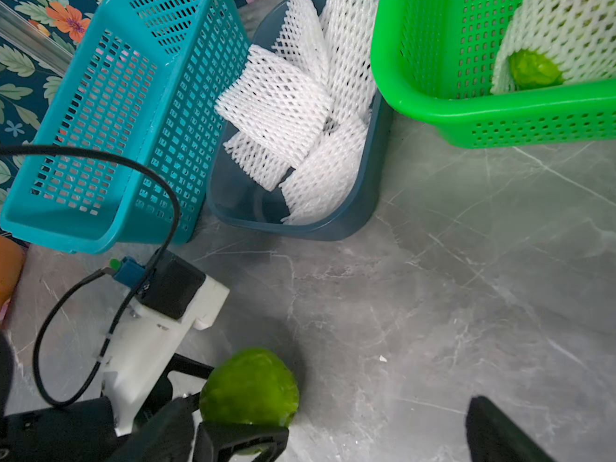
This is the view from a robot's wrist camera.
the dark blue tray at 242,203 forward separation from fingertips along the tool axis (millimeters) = 251
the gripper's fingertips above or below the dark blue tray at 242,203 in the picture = below
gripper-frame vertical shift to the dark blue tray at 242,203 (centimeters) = 3.2 down
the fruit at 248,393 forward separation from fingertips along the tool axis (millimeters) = 87
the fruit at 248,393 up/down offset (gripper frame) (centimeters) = 10.1 down
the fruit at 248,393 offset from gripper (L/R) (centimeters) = 5.2 to the left
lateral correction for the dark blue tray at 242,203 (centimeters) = 8.6 to the left
